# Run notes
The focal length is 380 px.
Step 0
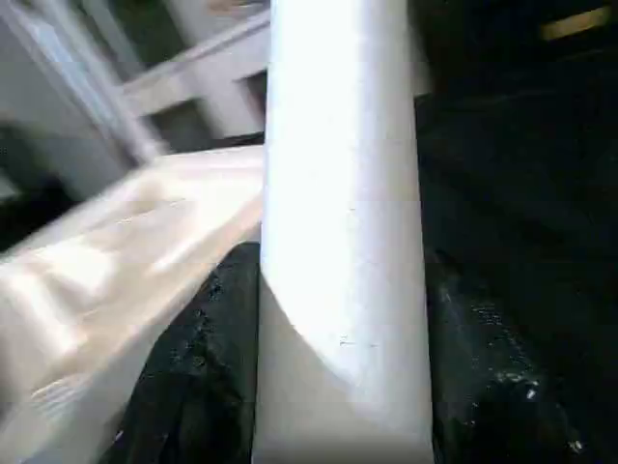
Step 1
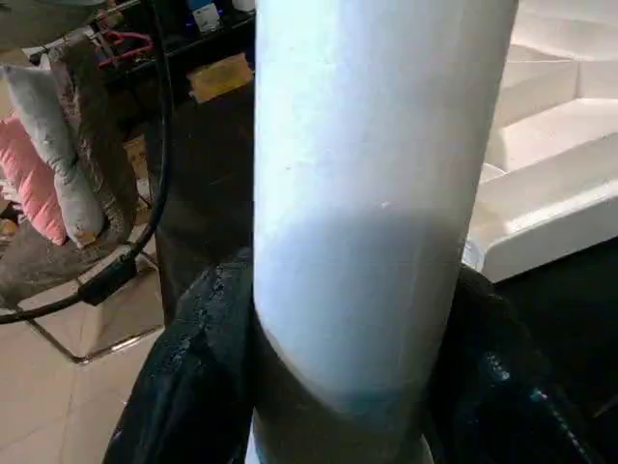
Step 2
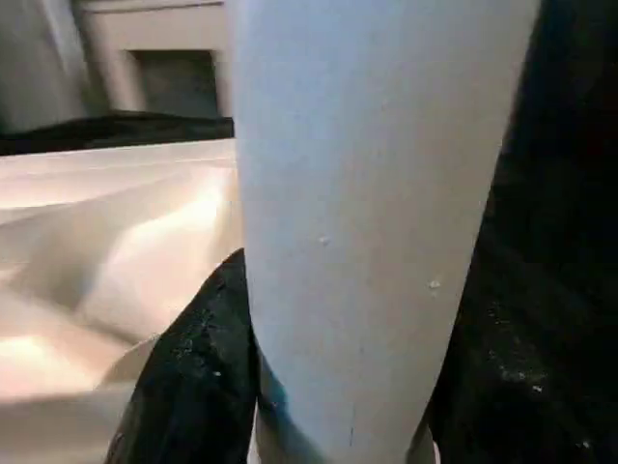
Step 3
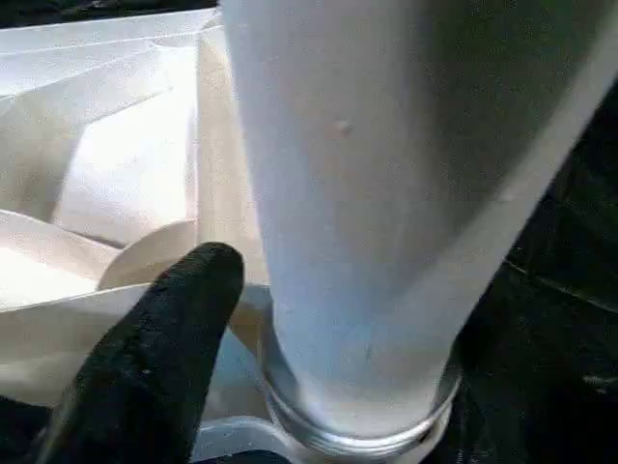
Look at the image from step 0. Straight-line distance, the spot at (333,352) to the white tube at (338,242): 2cm.
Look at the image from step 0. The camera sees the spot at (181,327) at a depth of 7cm.
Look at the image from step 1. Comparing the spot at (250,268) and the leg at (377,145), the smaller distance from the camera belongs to the leg at (377,145).
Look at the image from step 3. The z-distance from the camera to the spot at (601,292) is 13cm.
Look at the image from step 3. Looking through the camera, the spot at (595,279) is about 13cm away.
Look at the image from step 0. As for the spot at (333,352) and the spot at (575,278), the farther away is the spot at (575,278).
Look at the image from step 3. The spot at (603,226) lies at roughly 15cm from the camera.
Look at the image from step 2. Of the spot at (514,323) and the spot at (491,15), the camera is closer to the spot at (491,15).
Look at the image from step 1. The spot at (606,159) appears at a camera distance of 22cm.
